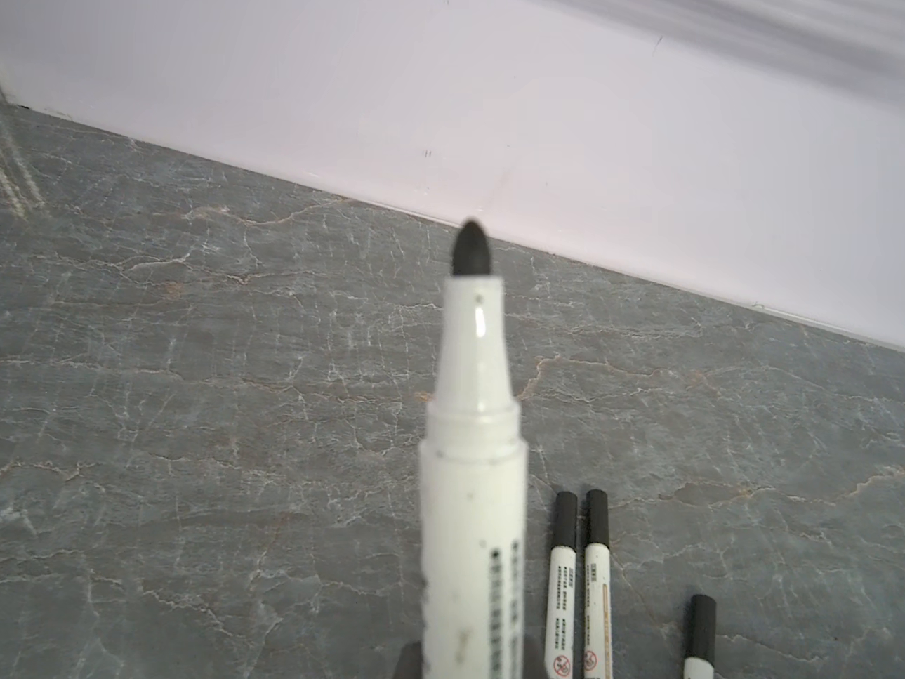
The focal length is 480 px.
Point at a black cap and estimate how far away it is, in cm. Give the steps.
Pixel: (564, 511)
Edge pixels: (563, 546), (566, 491)
Apparent span = sqrt((566 - 563)^2 + (546 - 491)^2) = 55 px
Actual span: about 3.1 cm
Depth = focal length * actual span / apparent span = 480 * 3.1 / 55 = 27.1 cm
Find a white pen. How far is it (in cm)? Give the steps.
Pixel: (470, 661)
Edge pixels: (422, 525), (524, 525)
Apparent span = 524 - 422 = 102 px
Actual span: about 1.2 cm
Depth = focal length * actual span / apparent span = 480 * 1.2 / 102 = 5.6 cm
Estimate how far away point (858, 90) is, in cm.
36.1
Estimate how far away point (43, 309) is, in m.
0.300
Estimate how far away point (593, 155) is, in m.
0.412
